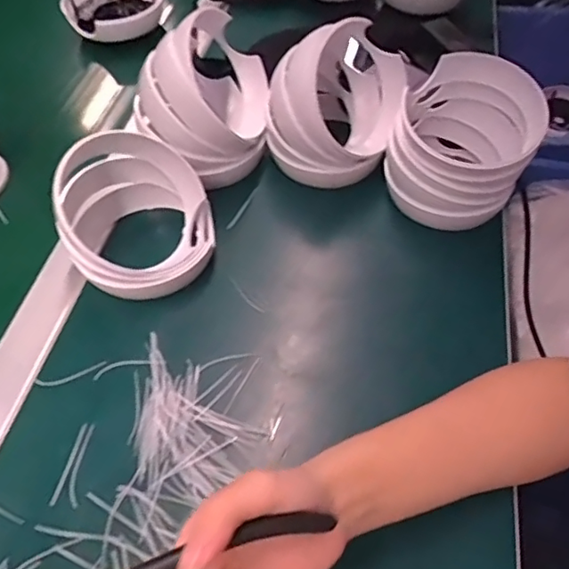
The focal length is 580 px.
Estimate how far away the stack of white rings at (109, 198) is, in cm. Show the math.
Endpoints: (132, 132), (132, 299)
True size ≈ 13.4 cm
Apparent size = 299 - 132 = 167 px
Distance = focal length · true size / apparent size = 580 · 13.4 / 167 = 46.5 cm
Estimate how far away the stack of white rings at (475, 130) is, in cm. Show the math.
Endpoints: (465, 51), (465, 230)
True size ≈ 15.5 cm
Apparent size = 230 - 51 = 179 px
Distance = focal length · true size / apparent size = 580 · 15.5 / 179 = 50.2 cm
